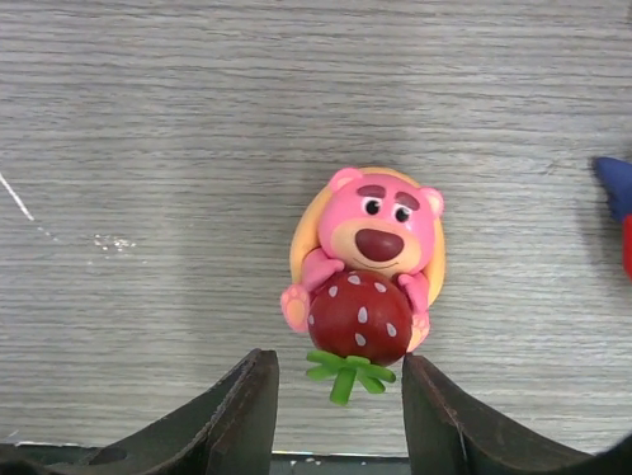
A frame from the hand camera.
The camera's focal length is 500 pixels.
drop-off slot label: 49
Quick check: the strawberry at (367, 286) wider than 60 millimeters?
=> Nope.
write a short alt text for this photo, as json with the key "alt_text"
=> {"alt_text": "a pink toy bear holding a red strawberry on a grey wood-grain surface, with two black gripper fingers nearby"}
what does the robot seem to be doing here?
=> reaching to pick up a toy bear
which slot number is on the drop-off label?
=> the drop-off label says slot 49.
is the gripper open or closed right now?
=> open
